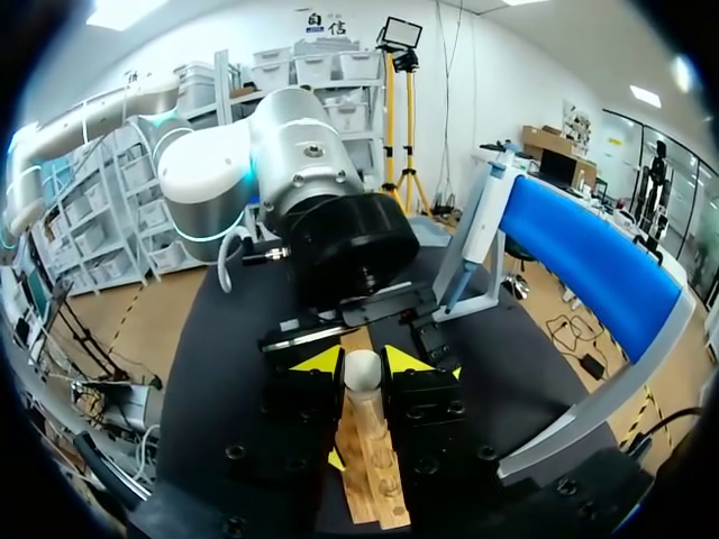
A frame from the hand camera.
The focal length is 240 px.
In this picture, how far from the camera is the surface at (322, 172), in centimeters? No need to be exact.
Close to 17 centimeters.
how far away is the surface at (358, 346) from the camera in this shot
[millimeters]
The camera is 264 millimeters from the surface at (358, 346).
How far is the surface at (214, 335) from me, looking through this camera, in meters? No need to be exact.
Approximately 0.38 meters.
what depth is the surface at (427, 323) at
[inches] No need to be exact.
Depth: 7 inches.
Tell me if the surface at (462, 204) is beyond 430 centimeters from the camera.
No
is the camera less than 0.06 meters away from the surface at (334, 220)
No
